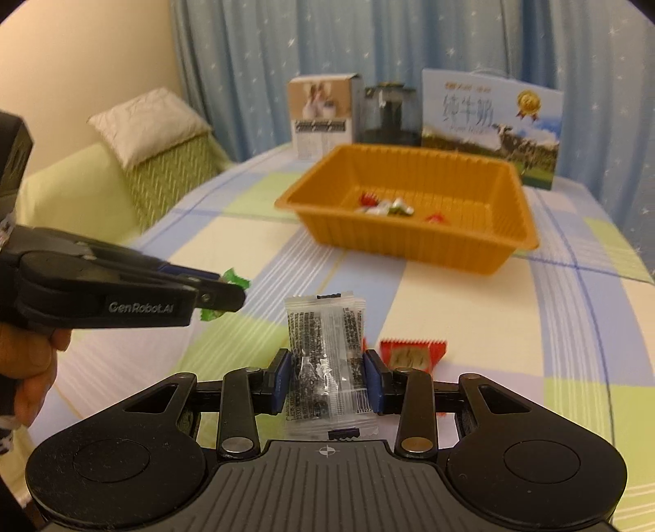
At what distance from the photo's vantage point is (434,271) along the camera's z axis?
309 millimetres

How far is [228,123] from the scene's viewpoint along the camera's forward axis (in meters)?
1.289

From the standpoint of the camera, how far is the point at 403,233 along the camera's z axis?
0.957 feet

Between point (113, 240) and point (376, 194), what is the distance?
1.209 metres

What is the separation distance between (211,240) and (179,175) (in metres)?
0.904

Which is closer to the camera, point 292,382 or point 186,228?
point 292,382

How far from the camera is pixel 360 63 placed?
75.7 centimetres

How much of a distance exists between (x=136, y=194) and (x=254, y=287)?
1.098 m

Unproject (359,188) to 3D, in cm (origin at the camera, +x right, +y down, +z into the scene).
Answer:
(5.3, -14.8, 46.8)

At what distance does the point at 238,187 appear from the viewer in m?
0.541

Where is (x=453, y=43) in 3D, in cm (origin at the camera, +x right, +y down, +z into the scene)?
(35.0, -65.4, 59.8)

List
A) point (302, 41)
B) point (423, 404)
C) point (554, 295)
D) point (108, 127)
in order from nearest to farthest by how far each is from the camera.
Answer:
point (423, 404) < point (554, 295) < point (302, 41) < point (108, 127)

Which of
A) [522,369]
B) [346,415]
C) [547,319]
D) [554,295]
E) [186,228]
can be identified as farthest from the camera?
[186,228]

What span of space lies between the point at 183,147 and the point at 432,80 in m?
1.039

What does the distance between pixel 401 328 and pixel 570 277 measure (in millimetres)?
229

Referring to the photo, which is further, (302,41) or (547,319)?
(302,41)

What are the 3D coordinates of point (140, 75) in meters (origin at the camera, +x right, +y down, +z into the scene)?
(-0.940, -1.050, 1.076)

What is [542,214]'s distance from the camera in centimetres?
39.2

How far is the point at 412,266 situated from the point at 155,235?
0.388 meters

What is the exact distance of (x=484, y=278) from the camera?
29.2cm

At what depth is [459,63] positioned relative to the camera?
616 mm

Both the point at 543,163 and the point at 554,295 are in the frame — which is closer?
the point at 554,295

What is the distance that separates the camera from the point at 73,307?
7.9 cm
